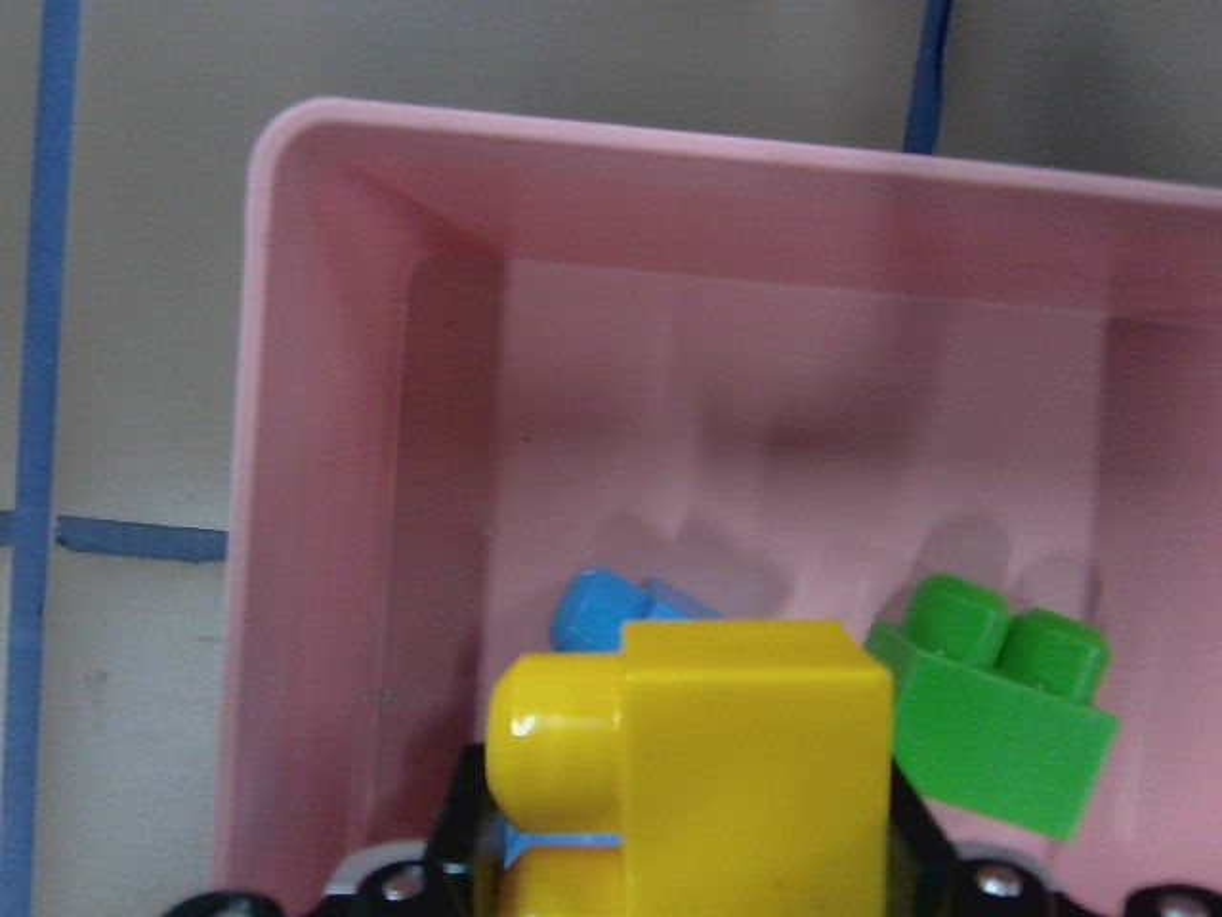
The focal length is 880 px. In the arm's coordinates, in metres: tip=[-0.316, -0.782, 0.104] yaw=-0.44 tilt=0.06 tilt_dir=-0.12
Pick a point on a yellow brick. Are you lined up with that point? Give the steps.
Yellow brick: pixel (707, 765)
Where the gripper would land: (684, 778)
Error right in the image ≈ 0.001 m
Error up in the image ≈ 0.014 m
Image right, in the arm's axes = (cos(yaw), sin(yaw)) = (cos(-0.44), sin(-0.44)) = (0.905, -0.426)
Image up, in the arm's axes = (-sin(yaw), cos(yaw)) = (0.426, 0.905)
Move = error right * image right + error up * image up = 0.001 * (0.905, -0.426) + 0.014 * (0.426, 0.905) = (0.007, 0.012) m
New position = tip + move = (-0.316, -0.782) + (0.007, 0.012) = (-0.309, -0.770) m
Length of the move = sqrt(0.007^2 + 0.012^2) = 0.014 m
Lined up (within 0.02 m)? 0.014 < 0.02, so yes
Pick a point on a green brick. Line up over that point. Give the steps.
Green brick: pixel (993, 707)
Where the gripper would land: (684, 778)
Error right in the image ≈ 0.092 m
Error up in the image ≈ -0.015 m (as if seen from straight overhead; perspective puts the point's pixel above the landing spot)
Image right, in the arm's axes = (cos(yaw), sin(yaw)) = (cos(-0.44), sin(-0.44)) = (0.905, -0.426)
Image up, in the arm's axes = (-sin(yaw), cos(yaw)) = (0.426, 0.905)
Move = error right * image right + error up * image up = 0.092 * (0.905, -0.426) + (-0.015) * (0.426, 0.905) = (0.077, -0.053) m
New position = tip + move = (-0.316, -0.782) + (0.077, -0.053) = (-0.239, -0.835) m
Length of the move = sqrt(0.077^2 + (-0.053)^2) = 0.093 m
Lined up to begin with (within 0.02 m)? 0.093 >= 0.02, so no
